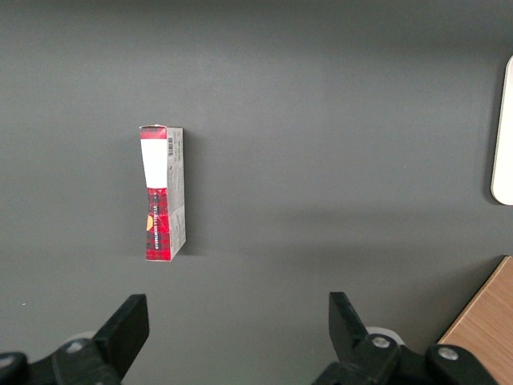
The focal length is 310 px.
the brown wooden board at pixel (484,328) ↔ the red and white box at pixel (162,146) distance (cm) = 61.8
